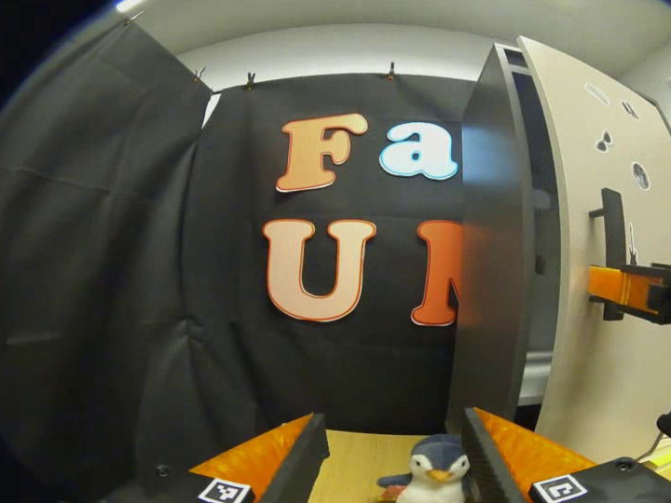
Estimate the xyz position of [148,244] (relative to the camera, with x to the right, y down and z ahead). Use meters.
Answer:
(-0.515, -0.036, 0.703)

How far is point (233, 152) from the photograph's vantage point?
2.891 feet

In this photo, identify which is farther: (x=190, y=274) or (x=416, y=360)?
(x=190, y=274)

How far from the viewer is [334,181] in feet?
2.706

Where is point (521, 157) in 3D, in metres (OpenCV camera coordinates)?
(0.221, -0.140, 0.301)

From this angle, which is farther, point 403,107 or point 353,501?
point 403,107

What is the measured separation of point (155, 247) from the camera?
2.382 feet

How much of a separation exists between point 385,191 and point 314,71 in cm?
66.2

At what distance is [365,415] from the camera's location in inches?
27.89

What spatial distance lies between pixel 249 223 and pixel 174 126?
0.455 m

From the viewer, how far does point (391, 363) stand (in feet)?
2.320

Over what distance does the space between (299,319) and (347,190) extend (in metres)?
0.419

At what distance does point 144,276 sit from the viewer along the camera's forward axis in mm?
680

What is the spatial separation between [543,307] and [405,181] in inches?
20.18

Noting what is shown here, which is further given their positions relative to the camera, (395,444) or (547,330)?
(395,444)

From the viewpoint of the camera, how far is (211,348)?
0.797 metres

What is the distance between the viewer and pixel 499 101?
0.360 m
